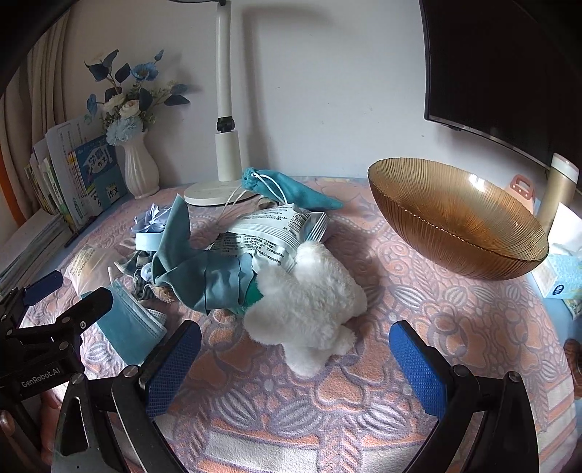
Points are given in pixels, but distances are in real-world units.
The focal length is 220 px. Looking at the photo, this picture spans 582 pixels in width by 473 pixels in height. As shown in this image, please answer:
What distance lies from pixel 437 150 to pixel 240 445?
1.909 ft

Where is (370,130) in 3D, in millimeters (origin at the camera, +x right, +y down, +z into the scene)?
(160, -264, 394)

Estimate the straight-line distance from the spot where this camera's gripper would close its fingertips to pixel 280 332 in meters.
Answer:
0.014

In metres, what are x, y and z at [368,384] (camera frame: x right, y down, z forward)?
(0.053, 0.090, 0.136)

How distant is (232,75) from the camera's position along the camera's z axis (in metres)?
0.343

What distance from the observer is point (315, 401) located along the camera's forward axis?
13.0cm

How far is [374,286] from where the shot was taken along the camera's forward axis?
0.207 metres

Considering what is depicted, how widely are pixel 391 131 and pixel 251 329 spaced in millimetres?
463

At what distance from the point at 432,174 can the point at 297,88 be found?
1.006ft

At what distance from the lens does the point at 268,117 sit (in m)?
0.404

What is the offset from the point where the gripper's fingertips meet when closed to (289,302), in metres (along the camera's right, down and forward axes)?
(-0.004, -0.009, 0.011)

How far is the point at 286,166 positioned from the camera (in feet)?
1.550

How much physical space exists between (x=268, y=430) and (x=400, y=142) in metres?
0.519

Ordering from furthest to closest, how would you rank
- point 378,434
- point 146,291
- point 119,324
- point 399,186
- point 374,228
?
1. point 399,186
2. point 374,228
3. point 146,291
4. point 119,324
5. point 378,434

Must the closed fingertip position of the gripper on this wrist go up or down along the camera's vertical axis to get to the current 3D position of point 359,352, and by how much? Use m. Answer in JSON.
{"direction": "down", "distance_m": 0.036}

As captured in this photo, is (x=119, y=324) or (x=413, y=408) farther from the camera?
(x=119, y=324)

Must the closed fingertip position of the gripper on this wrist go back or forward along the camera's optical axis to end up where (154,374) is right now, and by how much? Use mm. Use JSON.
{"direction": "back", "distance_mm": 68}

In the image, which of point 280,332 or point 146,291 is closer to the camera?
point 280,332

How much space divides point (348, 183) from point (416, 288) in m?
0.273

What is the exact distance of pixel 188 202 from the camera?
36.1 centimetres

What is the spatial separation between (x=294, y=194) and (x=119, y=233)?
0.320 metres

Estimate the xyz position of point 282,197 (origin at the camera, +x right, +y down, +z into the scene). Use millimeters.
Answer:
(-14, -72, 261)

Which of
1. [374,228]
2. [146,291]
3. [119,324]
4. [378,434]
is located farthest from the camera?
[374,228]

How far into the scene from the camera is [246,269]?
0.642 feet

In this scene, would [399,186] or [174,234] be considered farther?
[399,186]

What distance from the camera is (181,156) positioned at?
0.472 metres

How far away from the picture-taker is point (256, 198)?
370 mm
